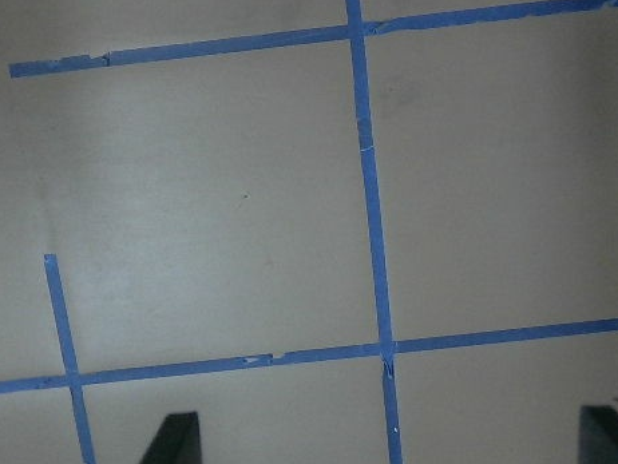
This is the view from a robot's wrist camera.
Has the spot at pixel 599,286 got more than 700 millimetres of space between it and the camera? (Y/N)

N.

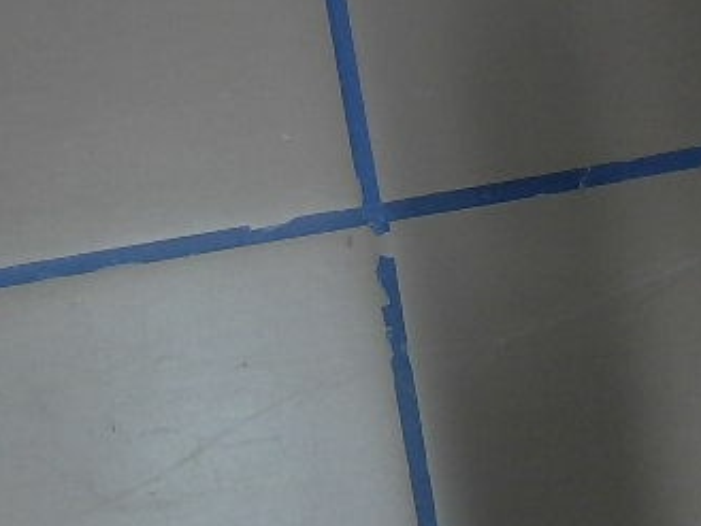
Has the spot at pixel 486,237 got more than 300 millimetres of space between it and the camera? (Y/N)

Y.

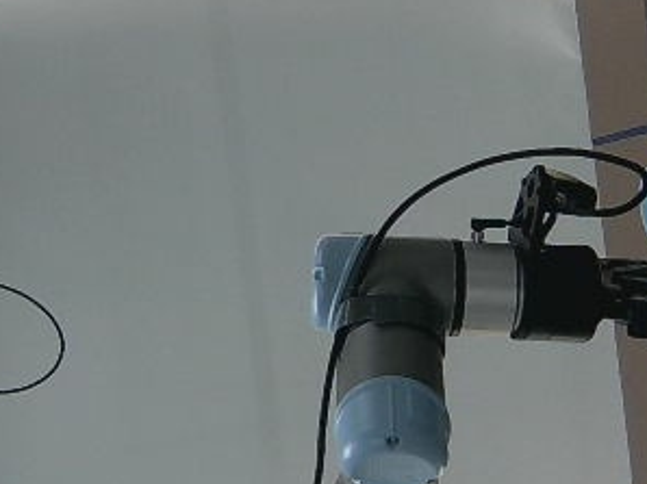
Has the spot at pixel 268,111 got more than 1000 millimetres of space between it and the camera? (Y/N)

Y.

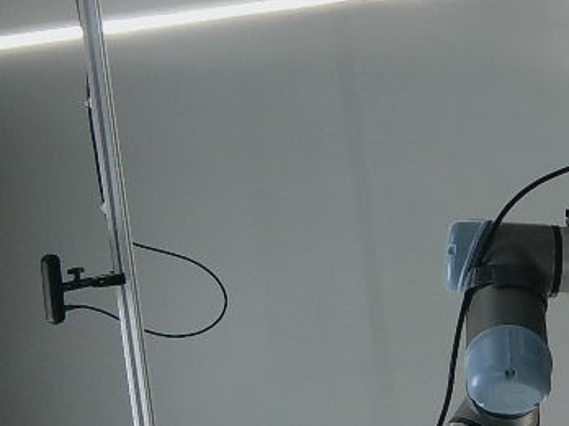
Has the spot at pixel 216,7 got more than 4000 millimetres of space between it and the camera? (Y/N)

N.

